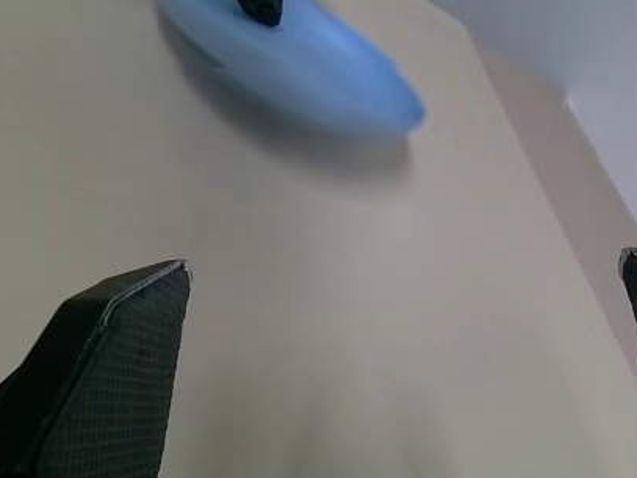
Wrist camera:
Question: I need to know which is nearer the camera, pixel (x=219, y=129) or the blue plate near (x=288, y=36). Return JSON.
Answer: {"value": "pixel (x=219, y=129)"}

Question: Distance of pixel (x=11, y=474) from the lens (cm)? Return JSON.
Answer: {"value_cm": 5.6}

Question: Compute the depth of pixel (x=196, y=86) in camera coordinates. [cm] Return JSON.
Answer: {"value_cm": 33.8}

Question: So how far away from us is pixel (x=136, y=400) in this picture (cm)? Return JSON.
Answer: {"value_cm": 8.0}

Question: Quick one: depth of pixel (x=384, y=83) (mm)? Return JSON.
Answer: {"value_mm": 446}

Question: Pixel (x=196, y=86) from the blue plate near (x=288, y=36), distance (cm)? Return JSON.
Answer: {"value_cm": 12.0}

